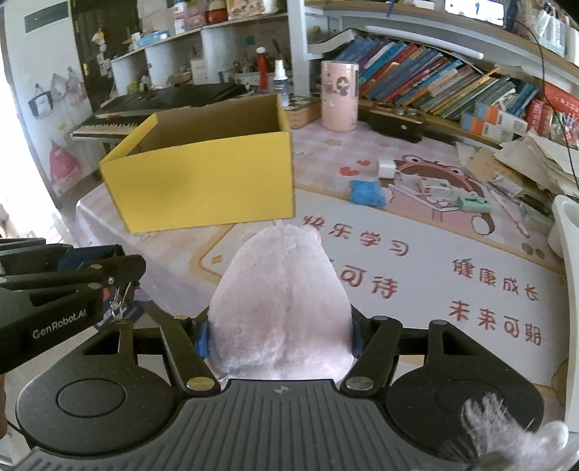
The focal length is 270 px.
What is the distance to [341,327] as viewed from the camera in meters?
0.10

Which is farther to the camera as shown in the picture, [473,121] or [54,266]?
[473,121]

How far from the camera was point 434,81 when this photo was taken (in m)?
0.53

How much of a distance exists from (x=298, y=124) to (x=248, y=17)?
0.42m

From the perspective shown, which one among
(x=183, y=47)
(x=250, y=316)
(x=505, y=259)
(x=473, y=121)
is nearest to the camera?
(x=250, y=316)

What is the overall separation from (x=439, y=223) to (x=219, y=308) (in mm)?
332

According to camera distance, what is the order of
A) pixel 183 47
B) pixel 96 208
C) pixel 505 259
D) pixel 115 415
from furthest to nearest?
pixel 183 47
pixel 96 208
pixel 505 259
pixel 115 415

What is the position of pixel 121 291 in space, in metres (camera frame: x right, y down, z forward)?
(-0.101, 0.032, 0.150)

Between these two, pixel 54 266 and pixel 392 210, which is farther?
pixel 392 210

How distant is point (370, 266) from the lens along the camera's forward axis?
283mm

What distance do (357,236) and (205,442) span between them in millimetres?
305

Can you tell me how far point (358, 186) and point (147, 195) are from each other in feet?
0.92

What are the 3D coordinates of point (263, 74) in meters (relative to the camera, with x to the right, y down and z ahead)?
(-0.049, -0.504, 0.712)

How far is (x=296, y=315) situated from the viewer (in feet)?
0.32

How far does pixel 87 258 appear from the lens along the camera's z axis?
149 mm

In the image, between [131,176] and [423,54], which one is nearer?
[131,176]

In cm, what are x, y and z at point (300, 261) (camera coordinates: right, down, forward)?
(0.9, 0.9, 11.5)

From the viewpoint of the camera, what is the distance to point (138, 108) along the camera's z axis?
0.88 m

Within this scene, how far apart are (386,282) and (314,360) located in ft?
0.65

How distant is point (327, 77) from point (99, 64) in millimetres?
2151

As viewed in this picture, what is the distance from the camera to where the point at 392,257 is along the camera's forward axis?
0.951ft

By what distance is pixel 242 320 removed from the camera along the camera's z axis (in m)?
0.10

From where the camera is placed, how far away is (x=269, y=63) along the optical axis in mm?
823
